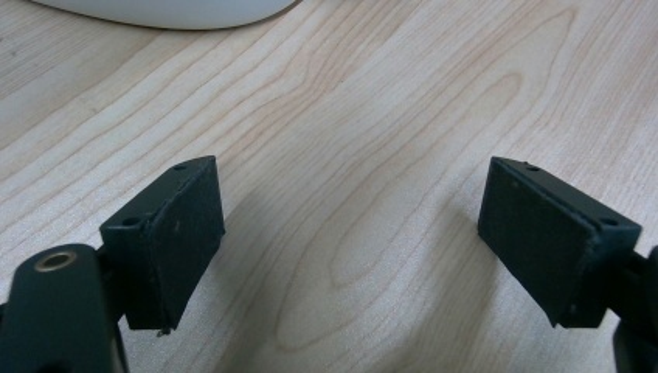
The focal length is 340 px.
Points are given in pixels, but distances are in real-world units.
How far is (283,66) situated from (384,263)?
8.2cm

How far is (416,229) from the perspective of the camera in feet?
0.34

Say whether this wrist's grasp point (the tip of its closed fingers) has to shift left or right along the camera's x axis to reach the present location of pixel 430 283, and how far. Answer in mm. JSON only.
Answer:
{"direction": "right", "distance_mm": 19}

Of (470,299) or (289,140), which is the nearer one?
(470,299)

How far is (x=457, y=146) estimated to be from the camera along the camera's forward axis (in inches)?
4.49

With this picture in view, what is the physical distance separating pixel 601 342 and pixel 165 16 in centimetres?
17.8

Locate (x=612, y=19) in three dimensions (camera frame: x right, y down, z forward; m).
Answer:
(0.119, -0.070, 0.140)

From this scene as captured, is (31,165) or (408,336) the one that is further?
(31,165)

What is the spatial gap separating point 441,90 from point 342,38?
45 millimetres

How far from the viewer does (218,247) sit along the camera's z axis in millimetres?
95

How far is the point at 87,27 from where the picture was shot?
13.6 cm

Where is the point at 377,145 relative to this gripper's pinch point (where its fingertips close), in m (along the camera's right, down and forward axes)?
(0.007, -0.016, 0.003)

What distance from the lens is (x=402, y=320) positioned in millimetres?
91

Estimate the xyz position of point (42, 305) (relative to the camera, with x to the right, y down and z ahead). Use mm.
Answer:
(-40, 16, 46)

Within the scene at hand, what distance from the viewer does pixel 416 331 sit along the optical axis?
90 mm

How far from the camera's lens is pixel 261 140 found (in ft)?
0.38

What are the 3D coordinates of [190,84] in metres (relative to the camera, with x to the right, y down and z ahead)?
(-0.051, -0.038, 0.124)

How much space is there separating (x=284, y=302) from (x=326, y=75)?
82 millimetres

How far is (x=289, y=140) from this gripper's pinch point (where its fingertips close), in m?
0.03

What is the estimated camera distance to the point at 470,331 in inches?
3.55

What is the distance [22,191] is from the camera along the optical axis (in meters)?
0.11

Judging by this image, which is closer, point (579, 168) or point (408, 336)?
point (408, 336)

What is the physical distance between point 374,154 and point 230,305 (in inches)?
2.52

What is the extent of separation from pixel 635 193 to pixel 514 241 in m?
0.08

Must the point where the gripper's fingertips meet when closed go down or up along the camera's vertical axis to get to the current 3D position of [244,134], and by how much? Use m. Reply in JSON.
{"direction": "up", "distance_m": 0.020}
